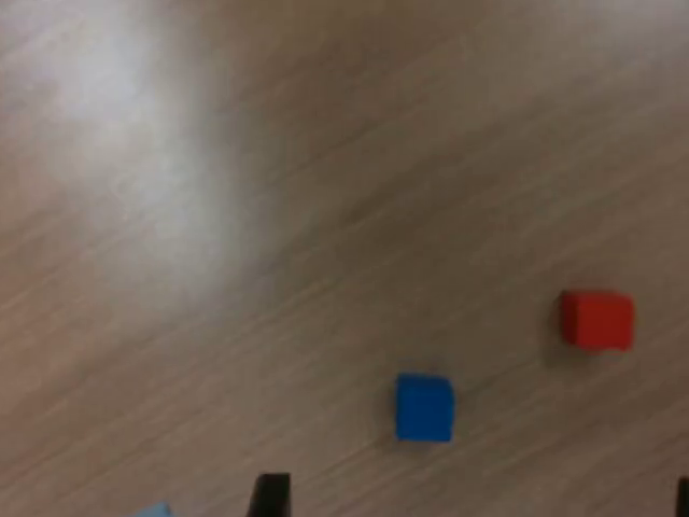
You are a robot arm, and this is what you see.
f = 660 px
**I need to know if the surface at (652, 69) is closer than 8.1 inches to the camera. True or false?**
false

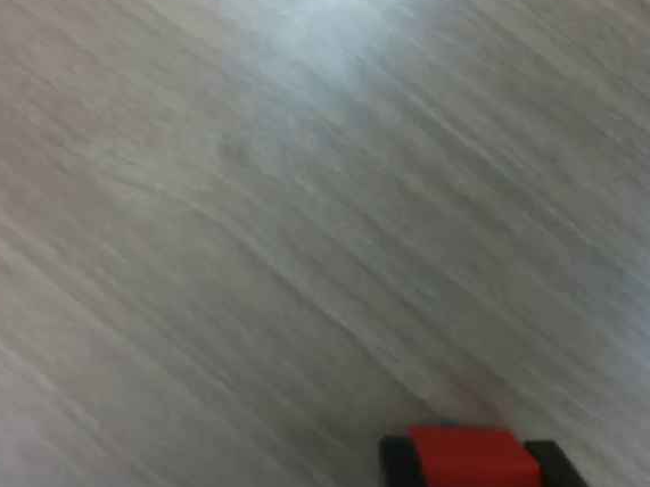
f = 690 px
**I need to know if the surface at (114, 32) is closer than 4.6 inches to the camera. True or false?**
false

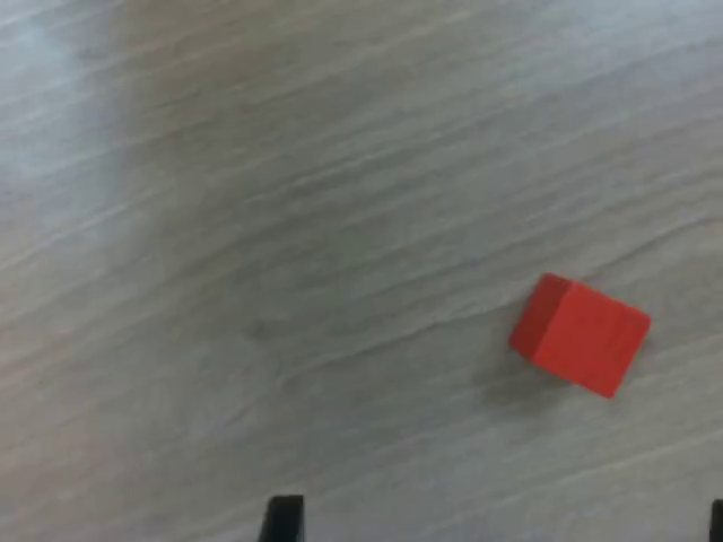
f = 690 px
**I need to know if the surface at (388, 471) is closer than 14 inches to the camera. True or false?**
true

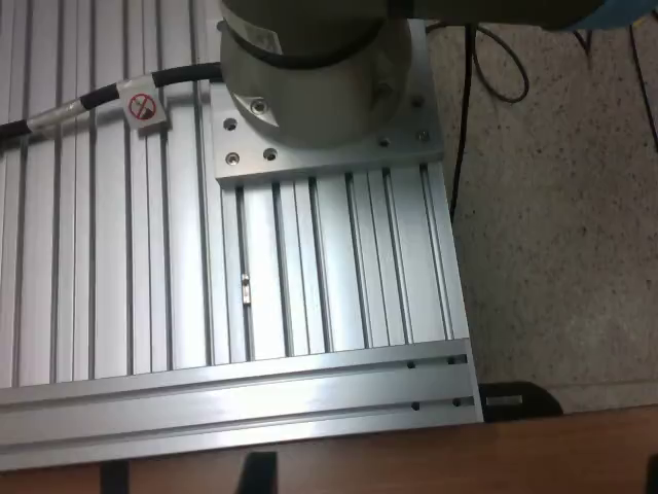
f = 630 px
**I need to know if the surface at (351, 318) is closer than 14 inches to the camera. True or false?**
false

